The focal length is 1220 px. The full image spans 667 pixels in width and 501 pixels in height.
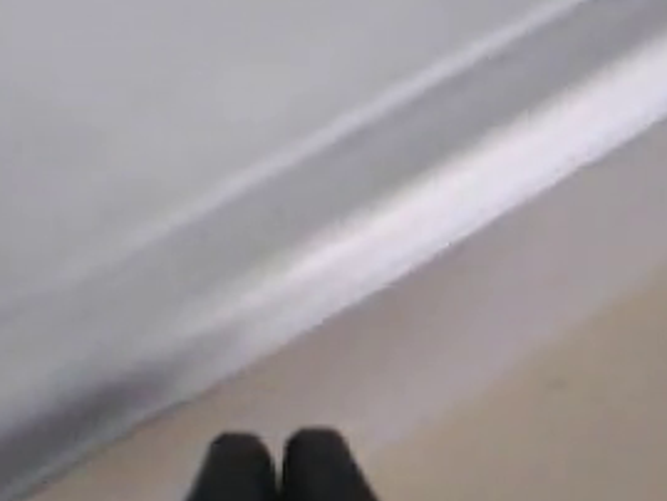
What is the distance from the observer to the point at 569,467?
17.2 centimetres

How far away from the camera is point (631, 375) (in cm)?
17.9

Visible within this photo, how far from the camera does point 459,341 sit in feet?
0.604

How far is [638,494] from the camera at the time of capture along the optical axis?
0.554 ft

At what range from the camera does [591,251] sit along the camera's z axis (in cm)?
19.1

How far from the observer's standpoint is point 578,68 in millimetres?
128

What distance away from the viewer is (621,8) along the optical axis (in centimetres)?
13.1

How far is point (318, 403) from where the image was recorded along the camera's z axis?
0.593 feet

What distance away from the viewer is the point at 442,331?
186 millimetres
